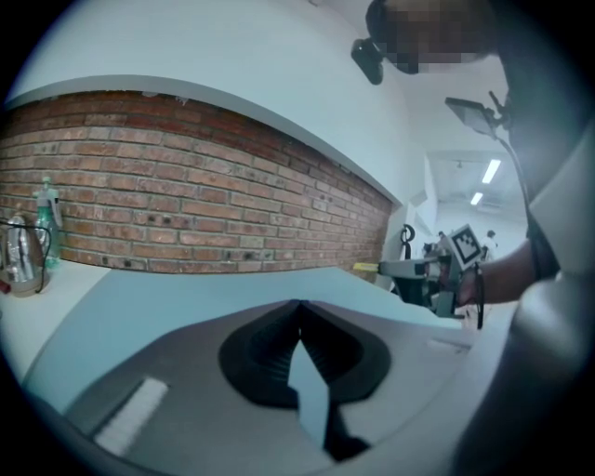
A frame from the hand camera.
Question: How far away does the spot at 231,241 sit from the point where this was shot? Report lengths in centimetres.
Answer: 54.7 centimetres or so.

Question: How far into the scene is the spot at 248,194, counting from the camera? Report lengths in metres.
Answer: It's about 0.553 metres away.

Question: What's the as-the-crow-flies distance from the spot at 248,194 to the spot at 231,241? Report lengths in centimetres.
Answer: Roughly 20.3 centimetres in a straight line.

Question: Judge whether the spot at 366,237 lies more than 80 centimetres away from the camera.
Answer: Yes

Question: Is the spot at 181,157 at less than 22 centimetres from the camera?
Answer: No

